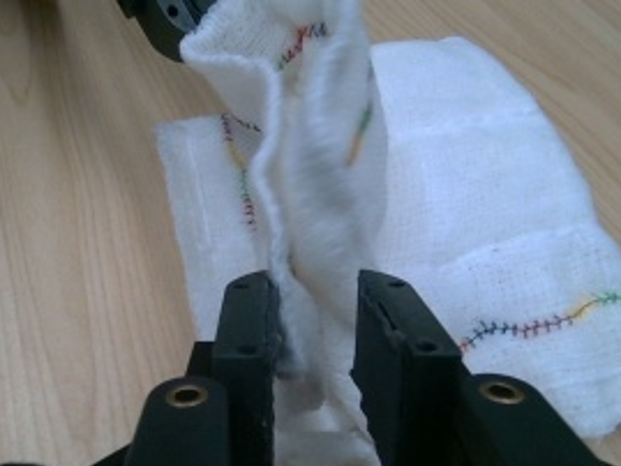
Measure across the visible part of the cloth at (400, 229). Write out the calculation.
Physical span ~ 12.0 cm
Opposite edges: (196, 331), (564, 148)
Span in pixels = sqrt((564 - 196)**2 + (331 - 148)**2) = 411 px
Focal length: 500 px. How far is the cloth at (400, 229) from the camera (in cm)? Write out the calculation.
Distance from the camera = focal length * physical span / span in pixels = 500 * 12.0 / 411 = 14.6 cm
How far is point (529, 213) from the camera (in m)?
0.140
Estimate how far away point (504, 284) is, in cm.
13.5
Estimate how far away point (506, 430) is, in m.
0.063
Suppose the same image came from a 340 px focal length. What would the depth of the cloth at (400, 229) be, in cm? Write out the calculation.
Distance from the camera = focal length * physical span / span in pixels = 340 * 12.0 / 411 = 9.9 cm
